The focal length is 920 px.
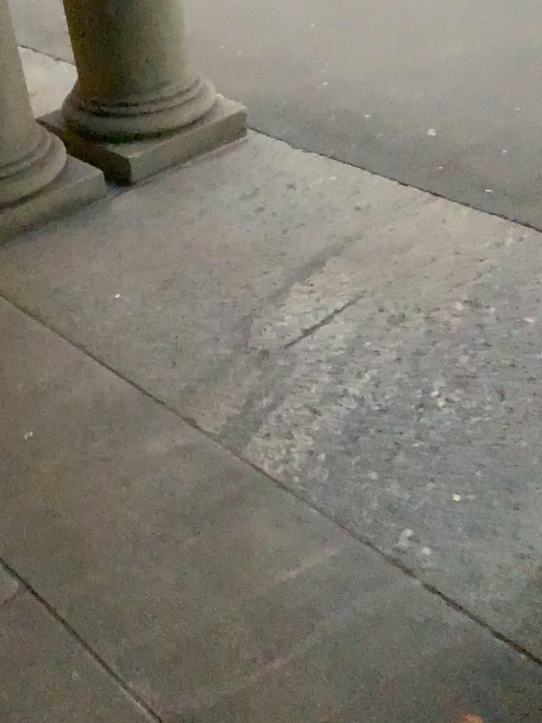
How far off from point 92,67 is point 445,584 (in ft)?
7.24

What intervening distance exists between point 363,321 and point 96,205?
1.12 meters

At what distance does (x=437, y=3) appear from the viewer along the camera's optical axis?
469cm

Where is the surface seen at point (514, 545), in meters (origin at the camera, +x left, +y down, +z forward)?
(-0.47, 0.36, 1.81)

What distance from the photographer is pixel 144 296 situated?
102 inches

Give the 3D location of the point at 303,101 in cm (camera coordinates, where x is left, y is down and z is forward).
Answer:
(-13, -107, 370)

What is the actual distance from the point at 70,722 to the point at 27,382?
0.95 metres

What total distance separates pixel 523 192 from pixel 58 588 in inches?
78.0

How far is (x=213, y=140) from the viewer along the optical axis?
336cm

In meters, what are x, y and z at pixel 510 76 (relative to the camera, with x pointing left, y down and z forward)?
(-1.02, -1.21, 3.80)

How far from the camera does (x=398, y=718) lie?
61.0 inches

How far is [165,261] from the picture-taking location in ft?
9.02

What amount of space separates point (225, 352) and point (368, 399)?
404 mm

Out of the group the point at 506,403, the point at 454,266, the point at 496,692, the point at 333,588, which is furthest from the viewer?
the point at 454,266

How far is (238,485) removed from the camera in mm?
1989

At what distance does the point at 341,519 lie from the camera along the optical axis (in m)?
1.89

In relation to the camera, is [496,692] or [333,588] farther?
[333,588]

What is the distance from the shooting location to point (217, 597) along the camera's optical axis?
69.2 inches

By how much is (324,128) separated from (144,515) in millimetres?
2030

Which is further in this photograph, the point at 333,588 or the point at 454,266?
the point at 454,266

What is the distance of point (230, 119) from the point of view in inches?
134

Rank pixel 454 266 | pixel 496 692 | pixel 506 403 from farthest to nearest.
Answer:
pixel 454 266 > pixel 506 403 > pixel 496 692
